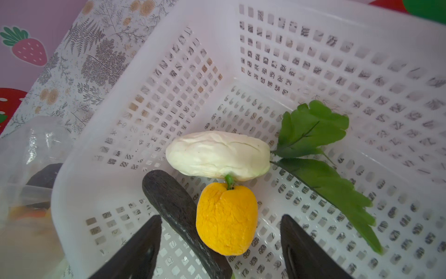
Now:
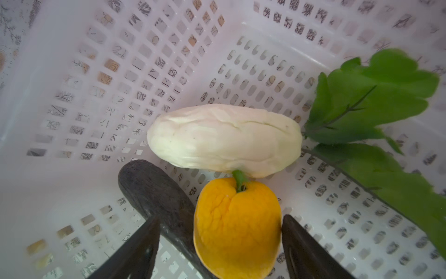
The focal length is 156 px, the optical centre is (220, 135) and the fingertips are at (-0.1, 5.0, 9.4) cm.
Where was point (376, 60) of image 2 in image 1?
[312, 106]
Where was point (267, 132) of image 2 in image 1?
[246, 149]
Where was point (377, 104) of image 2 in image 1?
[319, 132]
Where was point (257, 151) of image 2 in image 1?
[239, 162]
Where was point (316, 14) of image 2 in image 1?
[277, 77]
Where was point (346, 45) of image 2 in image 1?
[297, 95]
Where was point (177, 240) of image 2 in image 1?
[183, 230]
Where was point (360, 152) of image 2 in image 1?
[310, 164]
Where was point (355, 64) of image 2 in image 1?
[305, 107]
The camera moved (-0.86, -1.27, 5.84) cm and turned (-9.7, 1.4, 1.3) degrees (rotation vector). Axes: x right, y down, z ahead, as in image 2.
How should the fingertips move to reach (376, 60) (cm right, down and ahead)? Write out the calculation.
In image 1: (312, 106)
Lens distortion: small
Without the rotation = (312, 106) rotated by (9.7, -1.4, -1.3) degrees = (310, 76)
Disparity in x = 310 - 376 = -66 px
Pixels from centre = 310 - 220 = 90 px
Depth = (focal length * move right - pixels from centre * move ahead) / disparity = (156 * (-0.86) - 90 * 5.84) / (-66) = (-134.16 - 525.6) / (-66) = -659.76 / (-66) = 10.0 cm
Right of the camera: about 10.0 cm
Down from the camera: about -4.5 cm
From the fingertips = (right, down, depth) - fingertips = (10.0, -4.5, 10.0) - (-0.1, 5.0, 9.4) = (10.1, -9.5, 0.6) cm
Between the fingers? no
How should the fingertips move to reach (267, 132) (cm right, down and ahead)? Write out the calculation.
In image 1: (246, 149)
Lens distortion: small
Without the rotation = (246, 149) rotated by (9.7, -1.4, -1.3) degrees = (242, 122)
Disparity in x = 242 - 267 = -25 px
Pixels from centre = 242 - 220 = 22 px
Depth = (focal length * move right - pixels from centre * move ahead) / disparity = (156 * (-0.86) - 22 * 5.84) / (-25) = (-134.16 - 128.48) / (-25) = -262.64 / (-25) = 10.5 cm
Right of the camera = (x - centre x) * depth / focal length = (267 - 220) * 10.5 / 156 = 3.2 cm
Down from the camera = (y - centre y) * depth / focal length = (132 - 135) * 10.5 / 156 = -0.2 cm
From the fingertips = (right, down, depth) - fingertips = (3.2, -0.2, 10.5) - (-0.1, 5.0, 9.4) = (3.3, -5.2, 1.1) cm
Between the fingers? no
